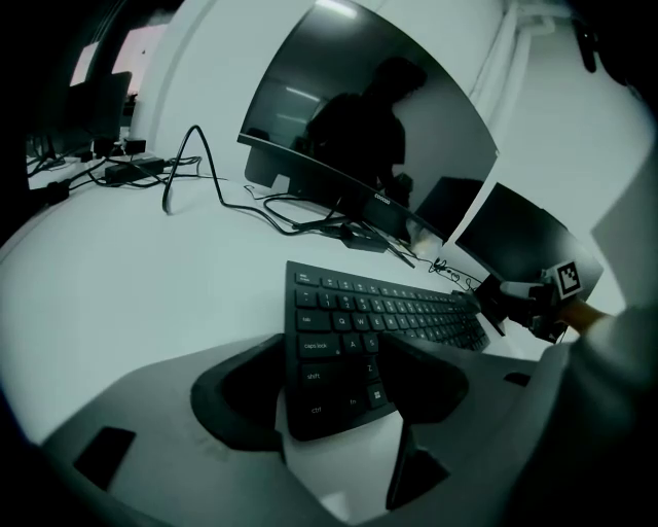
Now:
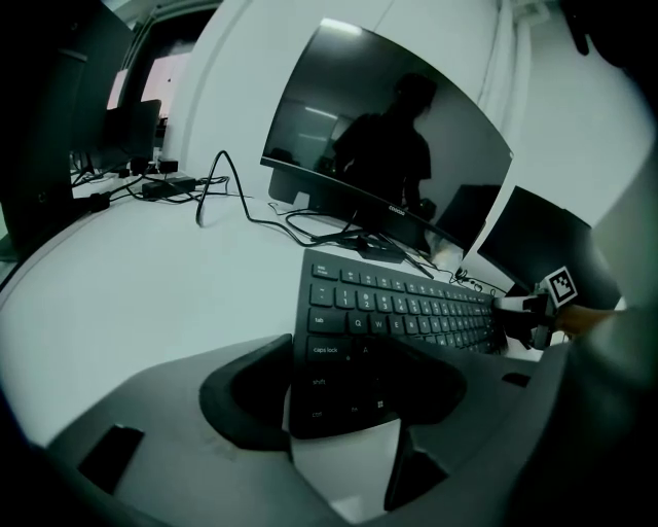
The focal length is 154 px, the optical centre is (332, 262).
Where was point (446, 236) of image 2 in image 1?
[427, 226]
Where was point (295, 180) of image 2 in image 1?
[275, 161]
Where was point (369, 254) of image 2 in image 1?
[354, 243]
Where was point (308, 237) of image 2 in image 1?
[290, 224]
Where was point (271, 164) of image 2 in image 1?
[250, 142]
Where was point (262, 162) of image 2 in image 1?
[240, 139]
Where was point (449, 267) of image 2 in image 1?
[429, 256]
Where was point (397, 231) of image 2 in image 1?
[379, 219]
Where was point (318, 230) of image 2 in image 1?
[299, 216]
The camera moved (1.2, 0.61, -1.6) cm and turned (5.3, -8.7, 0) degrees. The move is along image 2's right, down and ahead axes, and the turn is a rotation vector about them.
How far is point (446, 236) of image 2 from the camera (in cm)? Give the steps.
Same point in image 1: (427, 226)
Lens distortion: too large to triangulate
Depth by eye: about 38.1 cm
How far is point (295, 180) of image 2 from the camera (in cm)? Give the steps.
Same point in image 1: (275, 161)
Lens distortion: too large to triangulate
Depth by eye: about 36.7 cm
